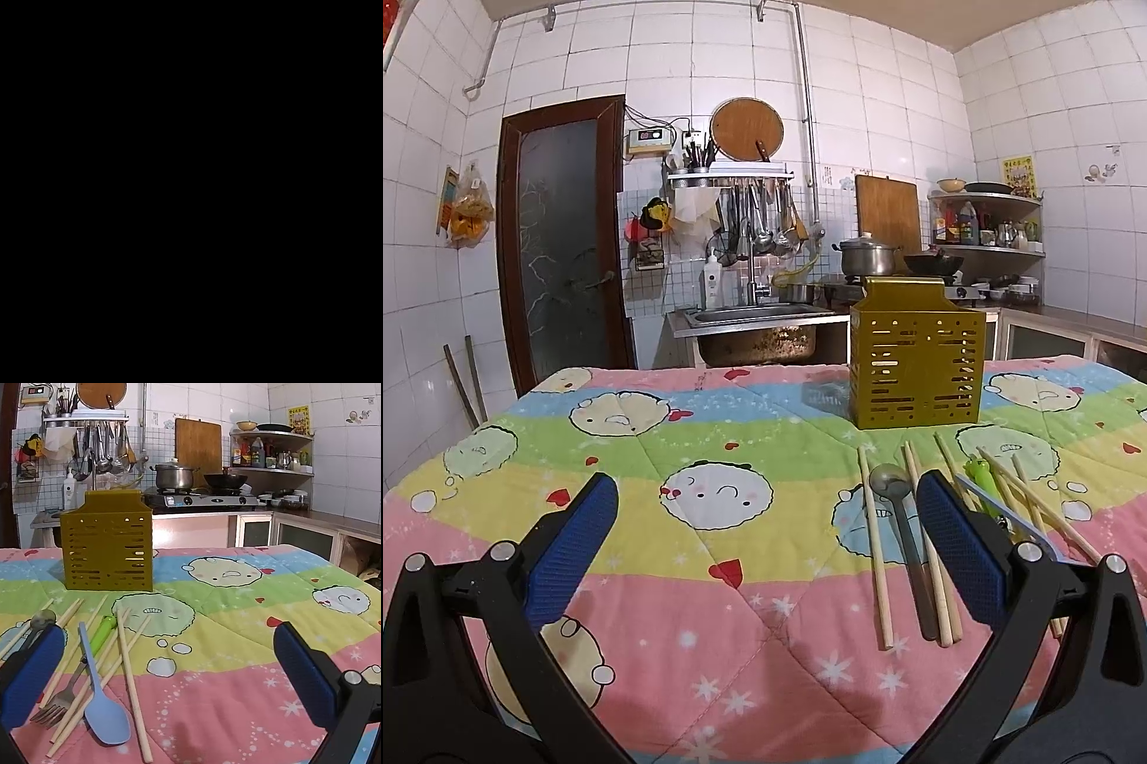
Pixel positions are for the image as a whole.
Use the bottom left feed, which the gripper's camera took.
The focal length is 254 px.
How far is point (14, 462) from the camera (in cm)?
142.1
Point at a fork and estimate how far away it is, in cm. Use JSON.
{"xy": [61, 698], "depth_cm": 17.9}
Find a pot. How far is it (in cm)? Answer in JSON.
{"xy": [173, 477], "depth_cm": 151.1}
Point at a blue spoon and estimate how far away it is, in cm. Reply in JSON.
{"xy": [101, 703], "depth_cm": 17.5}
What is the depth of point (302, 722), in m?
0.146
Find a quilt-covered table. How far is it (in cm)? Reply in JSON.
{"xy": [249, 642], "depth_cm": 26.7}
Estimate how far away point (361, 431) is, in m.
1.339
